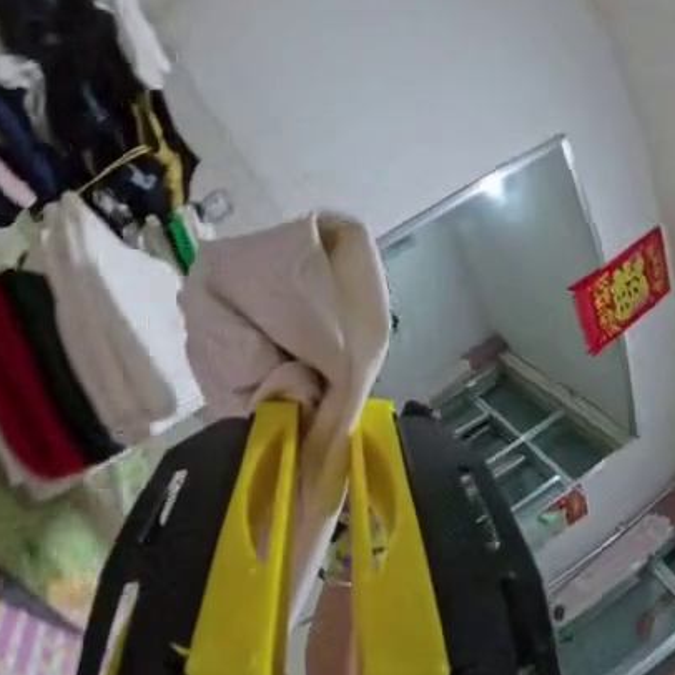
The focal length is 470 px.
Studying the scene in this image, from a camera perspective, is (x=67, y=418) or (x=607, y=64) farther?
(x=607, y=64)

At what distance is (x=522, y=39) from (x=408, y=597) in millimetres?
2289

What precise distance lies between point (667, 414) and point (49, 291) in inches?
130.04

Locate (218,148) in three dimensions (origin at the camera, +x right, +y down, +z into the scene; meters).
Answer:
(-0.442, -0.715, 1.670)

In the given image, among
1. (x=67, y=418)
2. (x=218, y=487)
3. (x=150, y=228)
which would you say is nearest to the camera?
(x=218, y=487)

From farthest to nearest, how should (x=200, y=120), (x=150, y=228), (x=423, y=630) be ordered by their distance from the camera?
(x=200, y=120) > (x=150, y=228) > (x=423, y=630)

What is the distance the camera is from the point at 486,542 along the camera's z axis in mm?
78

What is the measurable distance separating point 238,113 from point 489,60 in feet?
3.48

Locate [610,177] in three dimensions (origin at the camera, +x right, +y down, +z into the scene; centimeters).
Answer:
(131.7, -81.5, 200.3)

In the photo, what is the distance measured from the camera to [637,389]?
2432mm

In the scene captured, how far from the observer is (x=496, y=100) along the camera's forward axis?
181.7cm

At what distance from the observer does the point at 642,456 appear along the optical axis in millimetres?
2660

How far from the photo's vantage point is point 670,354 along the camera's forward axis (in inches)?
94.54

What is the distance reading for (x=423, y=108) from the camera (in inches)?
70.24

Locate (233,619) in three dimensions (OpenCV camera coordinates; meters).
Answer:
(-0.017, 0.043, 0.063)

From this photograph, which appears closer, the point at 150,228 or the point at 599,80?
the point at 150,228

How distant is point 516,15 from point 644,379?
206.6cm

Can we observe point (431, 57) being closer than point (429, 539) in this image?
No

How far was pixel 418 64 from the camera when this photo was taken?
5.630 feet

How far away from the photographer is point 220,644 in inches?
2.34

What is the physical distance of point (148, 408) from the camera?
0.41 m

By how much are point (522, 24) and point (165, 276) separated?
200.1 cm

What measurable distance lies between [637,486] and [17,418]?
3.51 m
